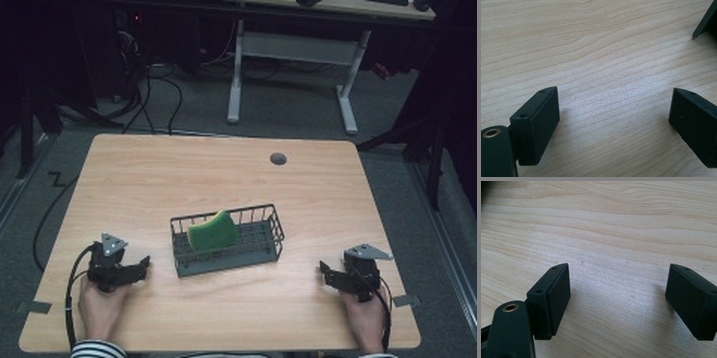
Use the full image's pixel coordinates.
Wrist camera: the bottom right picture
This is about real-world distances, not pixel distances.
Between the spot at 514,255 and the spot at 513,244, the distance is 1 cm.
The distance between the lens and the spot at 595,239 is 14 cm.
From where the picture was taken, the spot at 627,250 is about 13 cm away.
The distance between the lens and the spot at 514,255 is 13 cm.
